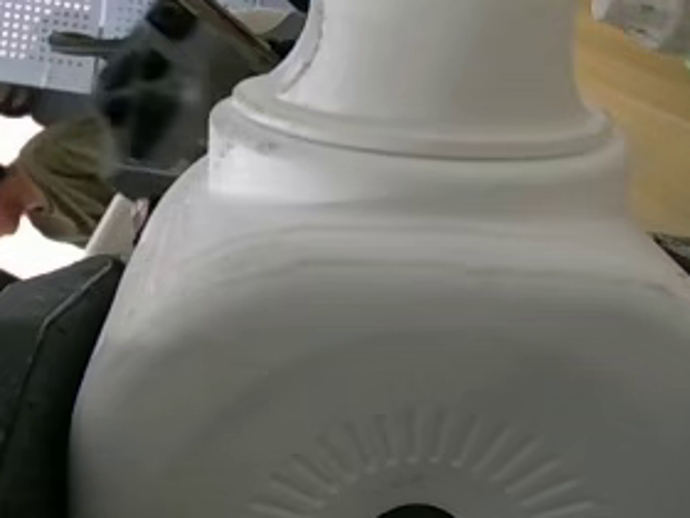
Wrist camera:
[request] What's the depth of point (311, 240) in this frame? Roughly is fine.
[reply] Approximately 7 cm
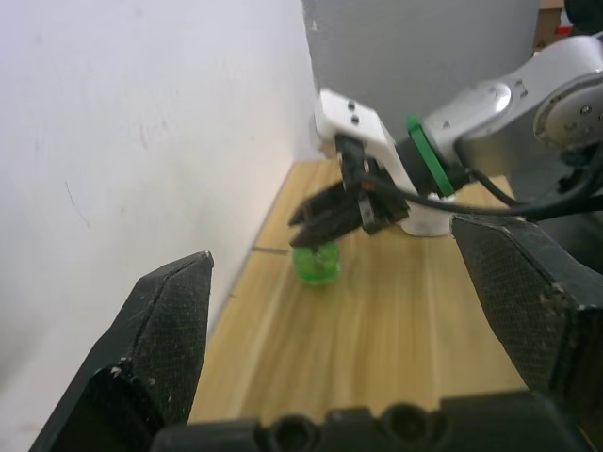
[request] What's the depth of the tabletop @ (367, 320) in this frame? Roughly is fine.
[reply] Approximately 31 cm
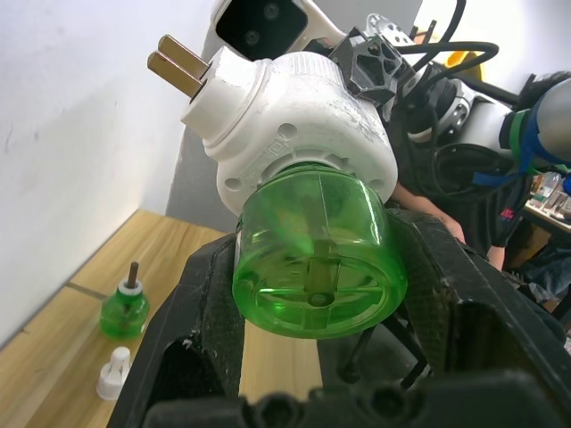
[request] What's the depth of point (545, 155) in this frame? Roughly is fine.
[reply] Approximately 27 cm
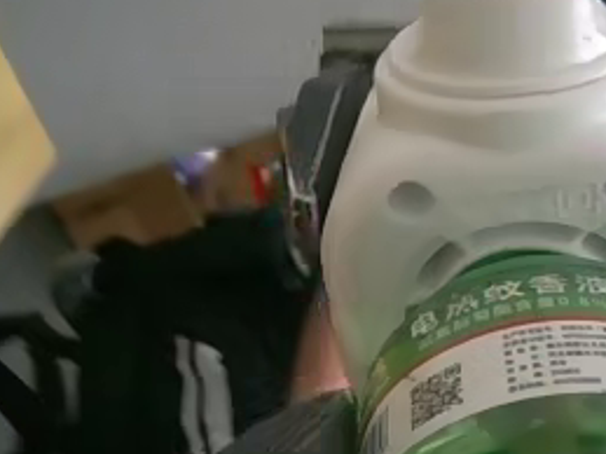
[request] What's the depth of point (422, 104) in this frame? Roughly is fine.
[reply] Approximately 10 cm
